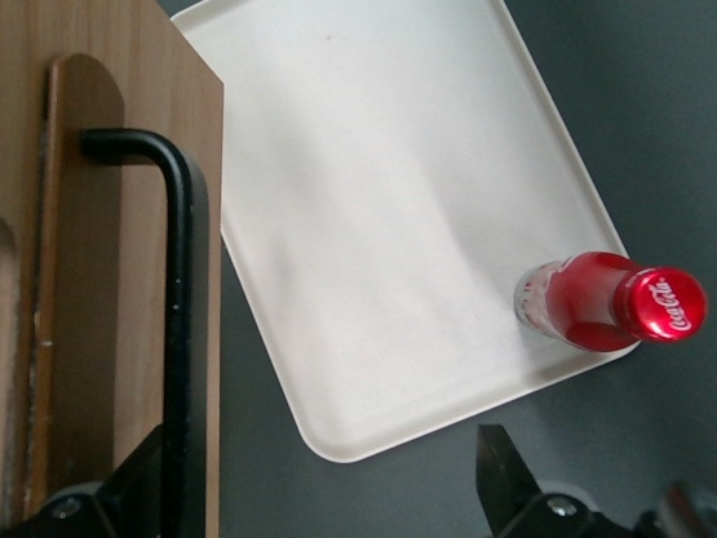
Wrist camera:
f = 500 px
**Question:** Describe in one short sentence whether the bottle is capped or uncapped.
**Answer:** The bottle is capped.

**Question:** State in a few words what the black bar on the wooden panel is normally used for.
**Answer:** Gripping and pulling

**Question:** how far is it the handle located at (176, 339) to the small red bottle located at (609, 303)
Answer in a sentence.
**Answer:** It's about 17.9 cm.

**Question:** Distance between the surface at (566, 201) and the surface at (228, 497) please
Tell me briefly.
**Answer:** Close to 34.8 cm.

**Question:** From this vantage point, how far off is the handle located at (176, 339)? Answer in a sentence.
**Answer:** Its depth is about 12.0 cm.

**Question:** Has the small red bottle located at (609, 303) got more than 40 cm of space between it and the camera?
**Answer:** nope

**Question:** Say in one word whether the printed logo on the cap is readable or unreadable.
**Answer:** Readable

